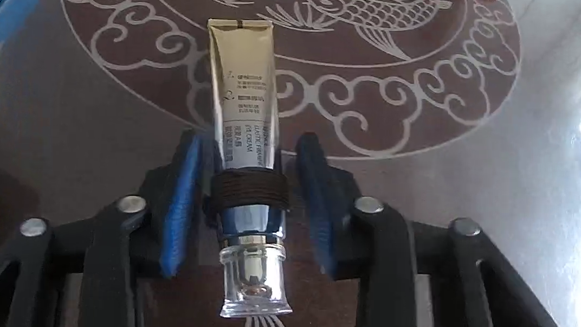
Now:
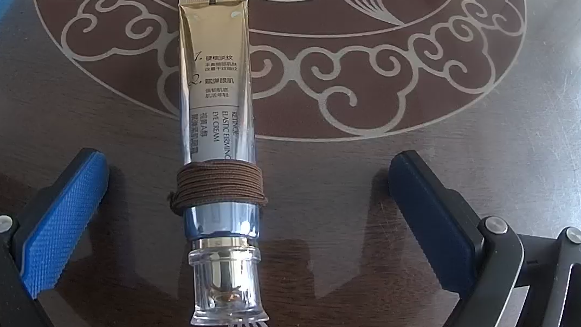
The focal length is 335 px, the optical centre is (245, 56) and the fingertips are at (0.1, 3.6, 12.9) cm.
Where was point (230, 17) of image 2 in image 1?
[257, 41]
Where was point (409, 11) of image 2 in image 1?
[416, 47]
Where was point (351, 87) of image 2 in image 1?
[363, 112]
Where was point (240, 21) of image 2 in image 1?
[266, 45]
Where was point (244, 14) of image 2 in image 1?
[270, 40]
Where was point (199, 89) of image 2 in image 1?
[232, 104]
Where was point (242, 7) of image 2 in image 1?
[268, 33]
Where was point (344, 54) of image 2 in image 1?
[358, 83]
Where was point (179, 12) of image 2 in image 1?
[208, 32]
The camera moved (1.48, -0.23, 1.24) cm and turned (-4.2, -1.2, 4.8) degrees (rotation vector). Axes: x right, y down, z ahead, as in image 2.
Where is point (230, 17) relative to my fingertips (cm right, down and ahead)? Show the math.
Match in image 1: (257, 41)
Lens distortion: small
Without the rotation = (257, 41) rotated by (4.2, 1.2, -4.8) degrees = (262, 15)
Shift in x = 262 − 230 = 32 px
Pixels from centre = 262 − 245 = 17 px
Depth = (focal length × move right − pixels from centre × move ahead) / shift = (335 × 1.48 − 17 × 1.24) / 32 = (495.8 − 21.08) / 32 = 474.72 / 32 = 14.8 cm
Right of the camera = (x − centre x) × depth / focal length = (230 − 245) × 14.8 / 335 = -0.7 cm
Down from the camera = (y − centre y) × depth / focal length = (17 − 56) × 14.8 / 335 = -1.7 cm
From the fingertips = (right, down, depth) − fingertips = (-0.7, -1.7, 14.8) − (0.1, 3.6, 12.9) = (-0.8, -5.3, 1.9) cm
Is that point where the fingertips would close? no
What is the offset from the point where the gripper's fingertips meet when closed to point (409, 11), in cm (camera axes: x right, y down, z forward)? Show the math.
Match in image 1: (416, 47)
Lens distortion: too large to triangulate
Depth by eye ≈ 16.2 cm
Right of the camera ≈ 8.7 cm
Down from the camera ≈ -2.4 cm
From the fingertips = (right, down, depth) − fingertips = (8.7, -2.4, 16.2) − (0.1, 3.6, 12.9) = (8.6, -6.0, 3.3) cm
Is that point where the fingertips would close? no
